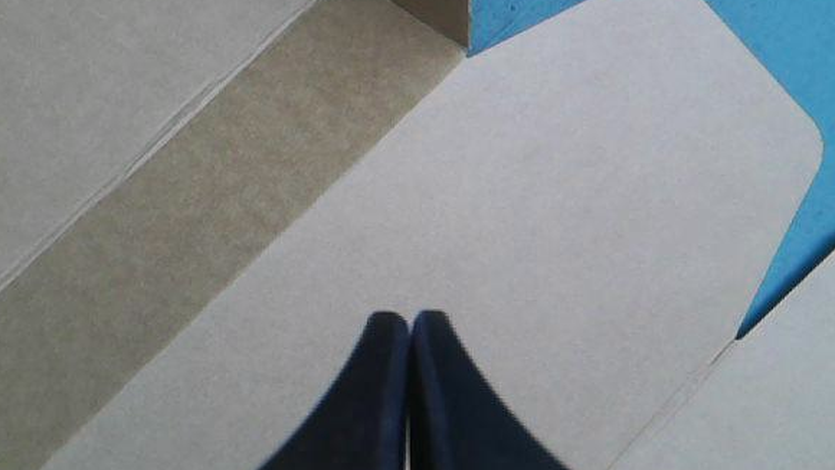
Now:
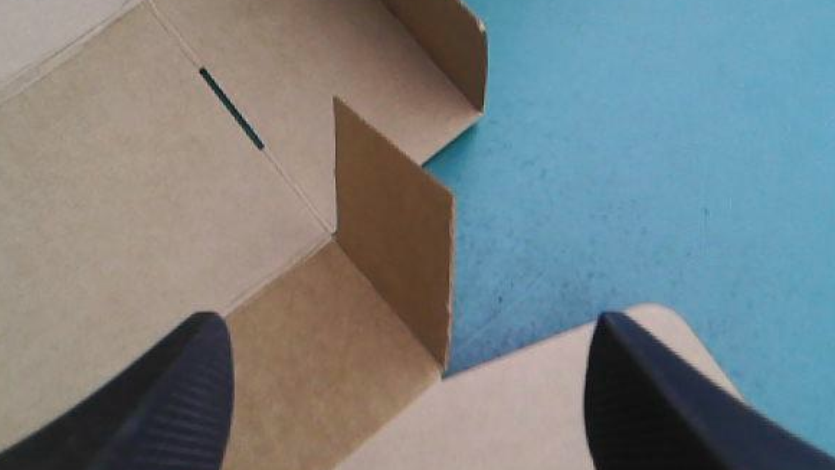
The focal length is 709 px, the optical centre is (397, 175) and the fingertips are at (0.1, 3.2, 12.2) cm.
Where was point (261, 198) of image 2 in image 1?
out of view
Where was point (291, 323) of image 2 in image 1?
[321, 46]
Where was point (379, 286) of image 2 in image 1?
out of view
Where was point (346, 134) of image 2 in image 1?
out of view
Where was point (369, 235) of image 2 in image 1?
out of view
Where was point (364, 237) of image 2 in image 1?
out of view
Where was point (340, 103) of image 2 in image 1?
out of view
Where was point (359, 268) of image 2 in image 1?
out of view
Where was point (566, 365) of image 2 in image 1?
[580, 30]
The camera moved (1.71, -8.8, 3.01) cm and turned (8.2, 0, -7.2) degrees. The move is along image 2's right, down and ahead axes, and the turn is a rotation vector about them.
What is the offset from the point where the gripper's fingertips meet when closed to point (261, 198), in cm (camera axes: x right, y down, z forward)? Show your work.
Same point in image 1: out of view, so can't triangulate
Estimated depth: about 37.0 cm
Right of the camera = (x - centre x) * depth / focal length = (261 - 397) * 37.0 / 709 = -7.1 cm
Down from the camera = (y - centre y) * depth / focal length = (198 - 175) * 37.0 / 709 = 1.2 cm
From the fingertips = (right, down, depth) - fingertips = (-7.1, 1.2, 37.0) - (0.1, 3.2, 12.2) = (-7.2, -2.0, 24.8) cm
Would closing now pinch that exact spot? no
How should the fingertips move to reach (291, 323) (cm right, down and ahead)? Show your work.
Same point in image 1: (321, 46)
Lens distortion: small
Without the rotation = (321, 46) rotated by (-8.2, 0, 7.2) degrees = (332, 140)
Shift in y = 140 - 323 = -183 px
Pixels from centre = 140 - 175 = -35 px
Depth = (focal length * move down - pixels from centre * move ahead) / shift = (709 * (-8.8) - (-35) * 3.01) / (-183) = (-6239.2 - (-105.35)) / (-183) = -6133.85 / (-183) = 33.5 cm
Right of the camera = (x - centre x) * depth / focal length = (291 - 397) * 33.5 / 709 = -5.0 cm
Down from the camera = (y - centre y) * depth / focal length = (323 - 175) * 33.5 / 709 = 7.0 cm
From the fingertips = (right, down, depth) - fingertips = (-5.0, 7.0, 33.5) - (0.1, 3.2, 12.2) = (-5.1, 3.8, 21.3) cm
Would closing now pinch that exact spot? no
